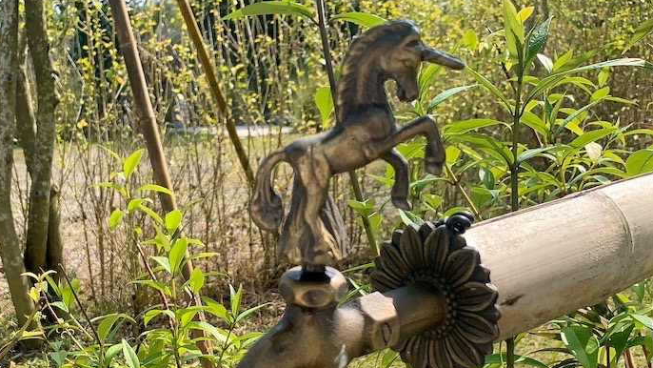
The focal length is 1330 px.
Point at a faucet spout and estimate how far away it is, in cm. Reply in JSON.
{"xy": [318, 345], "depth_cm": 45.6}
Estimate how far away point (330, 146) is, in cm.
44.0
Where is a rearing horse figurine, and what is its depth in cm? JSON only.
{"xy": [352, 143], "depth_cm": 43.9}
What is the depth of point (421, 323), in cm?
47.9
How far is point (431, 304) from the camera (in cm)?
47.9
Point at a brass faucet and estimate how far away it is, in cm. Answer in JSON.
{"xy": [405, 272], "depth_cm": 49.5}
